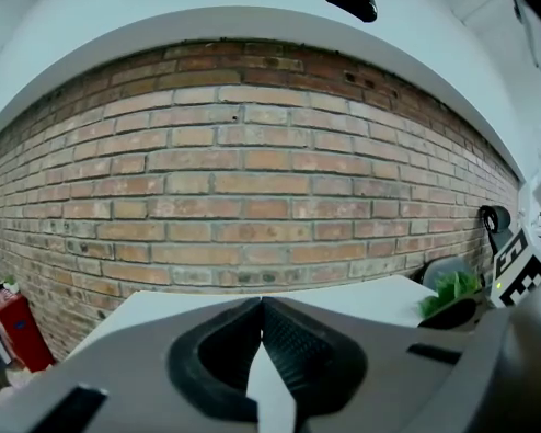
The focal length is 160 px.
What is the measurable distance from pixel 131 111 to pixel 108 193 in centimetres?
23.3

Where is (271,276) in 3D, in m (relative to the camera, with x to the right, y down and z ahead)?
(0.002, 0.152, 0.402)

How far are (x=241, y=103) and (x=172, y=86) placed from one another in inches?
7.86

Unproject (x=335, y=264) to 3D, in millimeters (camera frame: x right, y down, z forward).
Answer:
(177, 130, 426)

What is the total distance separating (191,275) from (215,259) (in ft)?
0.26

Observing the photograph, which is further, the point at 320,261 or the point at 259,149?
the point at 320,261

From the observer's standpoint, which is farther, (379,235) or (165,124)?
(379,235)

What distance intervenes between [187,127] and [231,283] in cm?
40.1

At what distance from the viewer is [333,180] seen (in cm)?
40.6

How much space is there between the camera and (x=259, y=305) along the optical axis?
0.10m

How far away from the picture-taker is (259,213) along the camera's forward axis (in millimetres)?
386

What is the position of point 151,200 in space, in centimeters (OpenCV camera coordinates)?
(-28.9, -4.1, 34.6)

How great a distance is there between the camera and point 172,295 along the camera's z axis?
345 mm

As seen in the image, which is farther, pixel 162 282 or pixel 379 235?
pixel 379 235

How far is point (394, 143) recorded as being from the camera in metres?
0.43

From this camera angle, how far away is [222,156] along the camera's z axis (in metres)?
0.36

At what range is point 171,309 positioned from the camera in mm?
291

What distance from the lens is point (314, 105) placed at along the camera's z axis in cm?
38.5

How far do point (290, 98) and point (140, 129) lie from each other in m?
0.40

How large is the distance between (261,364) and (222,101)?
21.07 inches

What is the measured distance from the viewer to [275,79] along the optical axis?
0.36m
